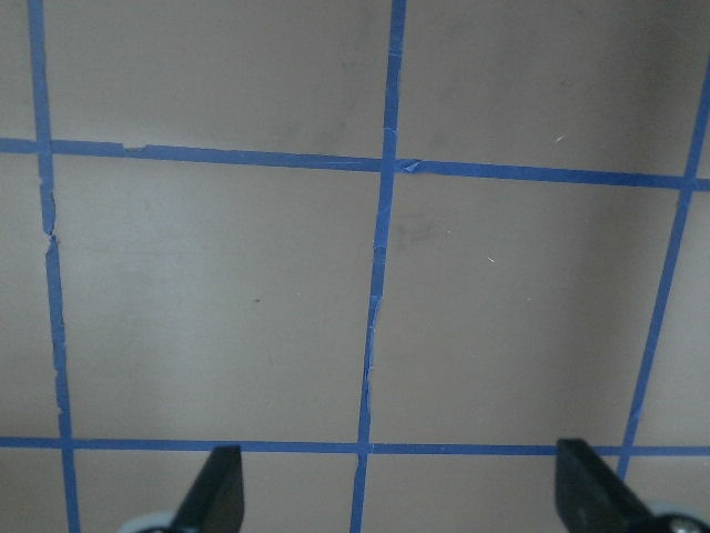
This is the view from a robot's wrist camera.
point (609, 59) or point (551, 482) nearer to camera
point (609, 59)
How long would a straight line from point (609, 59) to point (600, 224) be?
roughly 12.1cm
please estimate depth for point (591, 160)
roughly 38.7cm
How far away from the viewer does point (222, 176) sit?
roughly 37.1cm
